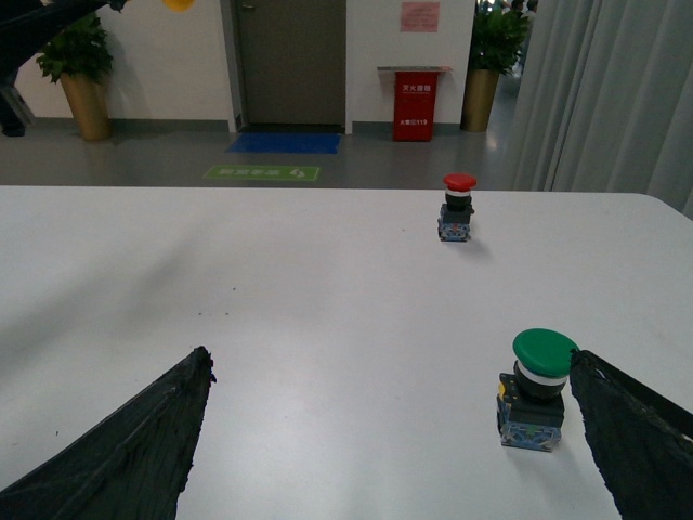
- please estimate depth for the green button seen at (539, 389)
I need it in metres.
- 0.238 metres.
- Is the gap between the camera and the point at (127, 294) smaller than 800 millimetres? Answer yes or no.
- Yes.
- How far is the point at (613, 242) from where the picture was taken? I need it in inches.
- 20.6 inches.
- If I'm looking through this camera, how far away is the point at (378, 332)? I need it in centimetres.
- 37.7 centimetres.
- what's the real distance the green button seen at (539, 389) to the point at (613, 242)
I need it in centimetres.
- 37.0 centimetres.
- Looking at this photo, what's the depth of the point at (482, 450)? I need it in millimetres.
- 278 millimetres.
